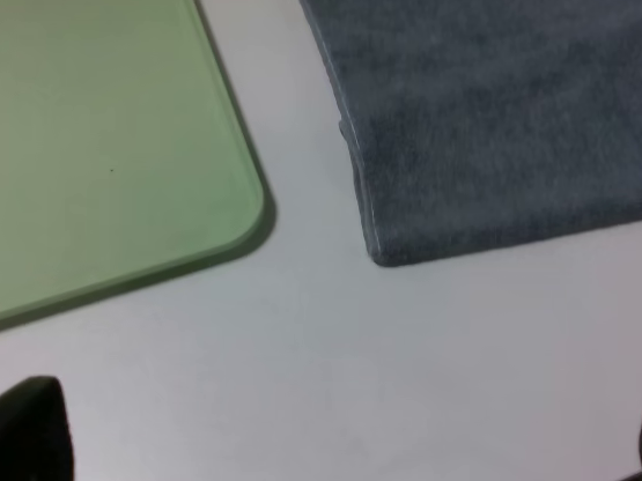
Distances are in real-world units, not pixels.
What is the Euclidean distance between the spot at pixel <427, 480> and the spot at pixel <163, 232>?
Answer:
0.206 m.
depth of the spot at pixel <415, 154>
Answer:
0.444 m.
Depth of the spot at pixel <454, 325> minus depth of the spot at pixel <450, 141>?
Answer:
-0.062 m.
